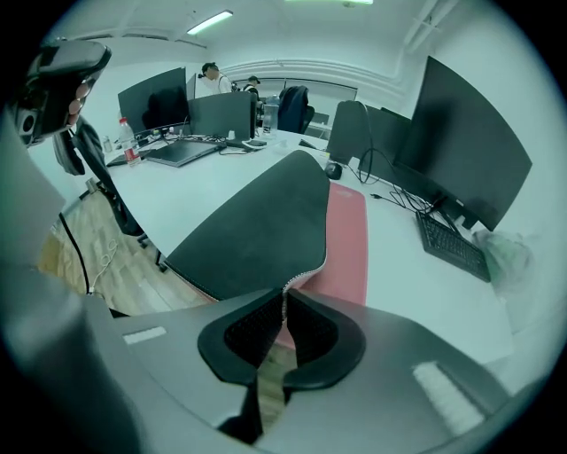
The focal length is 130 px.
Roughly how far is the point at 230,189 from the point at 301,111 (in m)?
1.264

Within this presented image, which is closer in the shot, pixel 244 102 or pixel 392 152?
pixel 392 152

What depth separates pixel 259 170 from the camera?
0.385m

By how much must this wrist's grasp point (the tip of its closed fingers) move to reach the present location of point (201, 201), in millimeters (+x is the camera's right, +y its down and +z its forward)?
(-175, -102, 154)

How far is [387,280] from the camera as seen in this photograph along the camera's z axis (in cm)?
17.7

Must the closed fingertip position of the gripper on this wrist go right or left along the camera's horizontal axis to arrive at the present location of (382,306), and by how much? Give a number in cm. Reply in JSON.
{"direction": "right", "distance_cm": 14.6}

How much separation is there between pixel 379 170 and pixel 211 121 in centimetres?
87.6

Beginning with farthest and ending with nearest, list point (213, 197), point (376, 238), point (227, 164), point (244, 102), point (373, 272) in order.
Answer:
point (244, 102) → point (227, 164) → point (213, 197) → point (376, 238) → point (373, 272)

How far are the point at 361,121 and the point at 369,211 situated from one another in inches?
12.79

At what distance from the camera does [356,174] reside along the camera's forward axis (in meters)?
0.457

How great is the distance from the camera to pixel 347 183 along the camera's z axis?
15.62 inches

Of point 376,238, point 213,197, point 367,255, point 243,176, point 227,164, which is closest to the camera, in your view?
point 367,255

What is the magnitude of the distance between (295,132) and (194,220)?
1333mm

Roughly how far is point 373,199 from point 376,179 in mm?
183

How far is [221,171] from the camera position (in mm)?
362

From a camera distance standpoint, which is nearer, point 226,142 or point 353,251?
point 353,251

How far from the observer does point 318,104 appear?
2480 mm

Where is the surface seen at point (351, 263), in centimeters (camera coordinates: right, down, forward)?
(10.5, 6.3, 19.5)

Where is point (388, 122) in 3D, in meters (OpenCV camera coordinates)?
(0.341, -0.335, 0.309)

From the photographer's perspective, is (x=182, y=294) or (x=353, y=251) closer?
(x=353, y=251)

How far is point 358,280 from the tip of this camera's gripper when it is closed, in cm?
13.9

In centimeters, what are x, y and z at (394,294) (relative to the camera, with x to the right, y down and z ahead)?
(17.2, 11.1, 15.9)

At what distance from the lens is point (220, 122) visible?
573 mm

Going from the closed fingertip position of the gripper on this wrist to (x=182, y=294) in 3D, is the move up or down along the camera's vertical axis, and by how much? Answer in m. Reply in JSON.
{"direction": "down", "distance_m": 0.428}

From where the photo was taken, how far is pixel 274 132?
0.683 meters

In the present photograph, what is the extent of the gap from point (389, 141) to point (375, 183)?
160mm

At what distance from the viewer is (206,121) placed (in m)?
0.593
